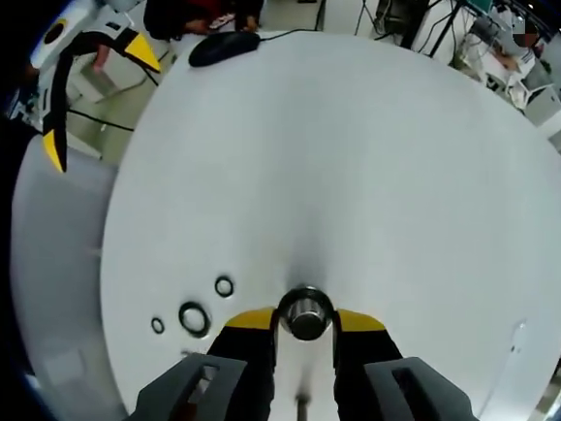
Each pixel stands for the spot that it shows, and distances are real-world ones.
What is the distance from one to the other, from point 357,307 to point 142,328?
0.221 m

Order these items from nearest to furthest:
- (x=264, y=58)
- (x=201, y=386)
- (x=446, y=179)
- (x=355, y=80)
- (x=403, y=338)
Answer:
(x=201, y=386) < (x=403, y=338) < (x=446, y=179) < (x=355, y=80) < (x=264, y=58)

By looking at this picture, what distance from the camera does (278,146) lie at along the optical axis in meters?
0.188

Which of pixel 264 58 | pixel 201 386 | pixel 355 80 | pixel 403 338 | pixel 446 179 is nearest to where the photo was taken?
pixel 201 386

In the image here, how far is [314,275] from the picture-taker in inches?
6.19

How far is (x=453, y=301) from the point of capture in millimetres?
133

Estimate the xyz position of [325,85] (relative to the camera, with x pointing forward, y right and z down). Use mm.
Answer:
(204, 48, -145)

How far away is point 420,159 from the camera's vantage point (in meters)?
0.171

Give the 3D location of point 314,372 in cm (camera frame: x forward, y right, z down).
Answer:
(13.6, 2.6, 13.9)

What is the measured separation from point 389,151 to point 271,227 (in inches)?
5.32

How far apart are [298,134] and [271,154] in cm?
3.4

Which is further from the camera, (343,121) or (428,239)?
(343,121)

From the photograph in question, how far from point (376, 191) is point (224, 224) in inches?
5.40

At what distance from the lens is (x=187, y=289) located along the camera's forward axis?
6.51 inches

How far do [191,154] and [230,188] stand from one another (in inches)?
2.54

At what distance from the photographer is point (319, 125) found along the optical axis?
0.190 meters

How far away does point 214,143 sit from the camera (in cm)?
19.8

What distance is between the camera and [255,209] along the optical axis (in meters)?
0.176

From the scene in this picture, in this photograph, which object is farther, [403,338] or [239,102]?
[239,102]

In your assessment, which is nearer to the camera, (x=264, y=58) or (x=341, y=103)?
(x=341, y=103)

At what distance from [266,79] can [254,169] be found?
0.126 m

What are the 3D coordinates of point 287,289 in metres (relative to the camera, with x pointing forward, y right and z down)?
(0.157, 0.005, 0.063)

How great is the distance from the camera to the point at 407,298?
142 millimetres
